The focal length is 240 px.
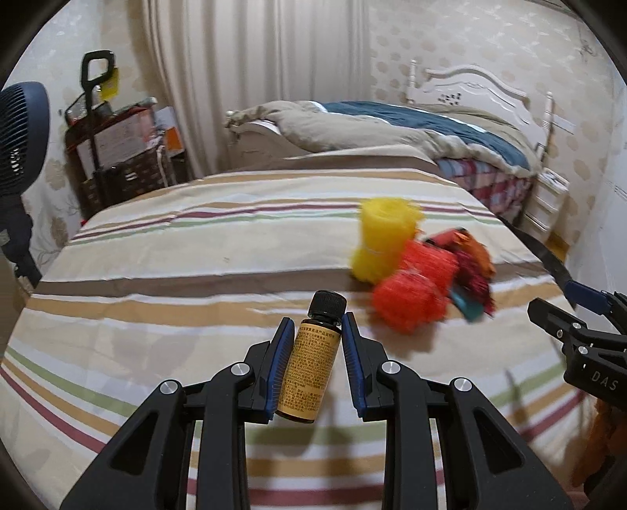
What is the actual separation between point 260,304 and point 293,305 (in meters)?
0.028

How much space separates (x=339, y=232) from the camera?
0.266 meters

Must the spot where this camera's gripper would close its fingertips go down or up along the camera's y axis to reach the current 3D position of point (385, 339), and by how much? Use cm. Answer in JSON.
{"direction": "down", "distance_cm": 2.1}

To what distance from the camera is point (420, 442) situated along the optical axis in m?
0.043

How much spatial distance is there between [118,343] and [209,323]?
0.316 feet

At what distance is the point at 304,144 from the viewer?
62.7 cm

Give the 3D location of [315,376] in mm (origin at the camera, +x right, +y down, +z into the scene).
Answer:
(0, 53, 105)

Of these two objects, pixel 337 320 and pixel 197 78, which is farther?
pixel 197 78

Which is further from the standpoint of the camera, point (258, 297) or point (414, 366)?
point (258, 297)

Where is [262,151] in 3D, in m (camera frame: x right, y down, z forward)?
(-0.261, -0.557, 1.087)

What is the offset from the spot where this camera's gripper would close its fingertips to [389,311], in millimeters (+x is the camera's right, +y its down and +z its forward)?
(50, -3, 23)

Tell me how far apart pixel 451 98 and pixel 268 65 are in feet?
5.692

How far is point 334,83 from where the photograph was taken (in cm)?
184.2

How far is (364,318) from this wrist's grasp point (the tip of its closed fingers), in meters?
0.063

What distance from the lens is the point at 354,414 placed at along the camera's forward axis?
12.4 centimetres

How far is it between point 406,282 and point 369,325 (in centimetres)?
4.6

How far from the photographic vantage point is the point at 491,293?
0.190 m

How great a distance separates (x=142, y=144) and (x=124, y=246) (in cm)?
82.3

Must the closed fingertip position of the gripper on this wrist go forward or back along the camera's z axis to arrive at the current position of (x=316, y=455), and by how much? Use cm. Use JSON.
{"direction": "back", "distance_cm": 2.6}

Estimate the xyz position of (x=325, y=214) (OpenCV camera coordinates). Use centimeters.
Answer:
(1.4, -6.2, 29.6)

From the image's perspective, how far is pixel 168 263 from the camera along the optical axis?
22.9 cm

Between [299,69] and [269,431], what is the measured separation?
2306 mm

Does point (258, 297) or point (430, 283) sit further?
point (258, 297)

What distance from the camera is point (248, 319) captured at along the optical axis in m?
0.180

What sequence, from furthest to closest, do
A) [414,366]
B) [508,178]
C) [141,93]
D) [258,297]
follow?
[141,93] > [508,178] > [258,297] > [414,366]

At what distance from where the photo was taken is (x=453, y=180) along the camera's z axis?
60.2 centimetres

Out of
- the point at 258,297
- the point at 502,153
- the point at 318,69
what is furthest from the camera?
the point at 318,69
